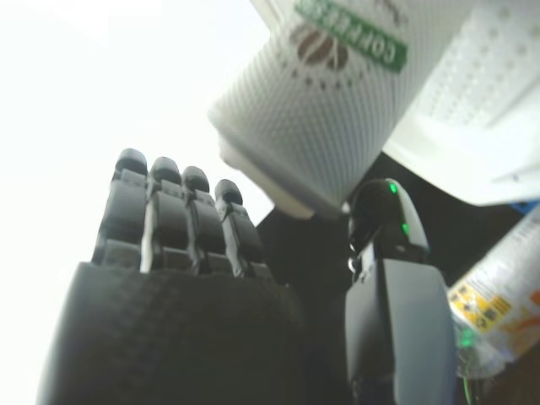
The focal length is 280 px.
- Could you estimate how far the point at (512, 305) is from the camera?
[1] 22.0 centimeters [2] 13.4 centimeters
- 1
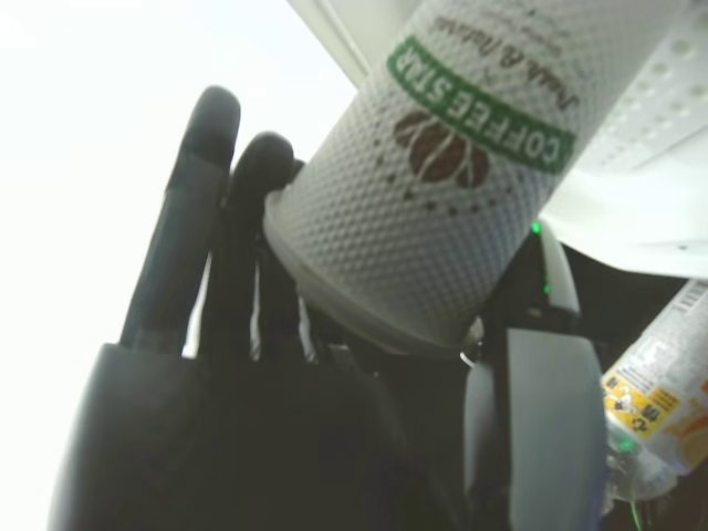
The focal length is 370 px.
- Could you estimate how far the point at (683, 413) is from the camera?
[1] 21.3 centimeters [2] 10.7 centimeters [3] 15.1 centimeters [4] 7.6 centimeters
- 1
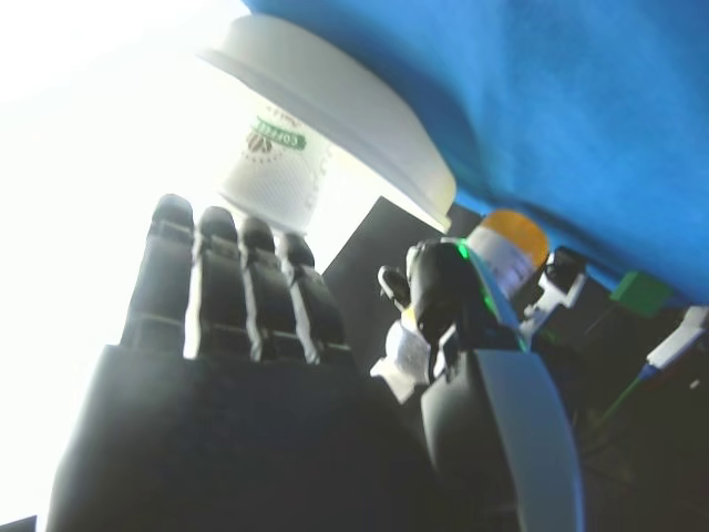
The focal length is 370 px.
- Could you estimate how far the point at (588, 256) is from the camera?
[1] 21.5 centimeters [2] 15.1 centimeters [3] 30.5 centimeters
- 3
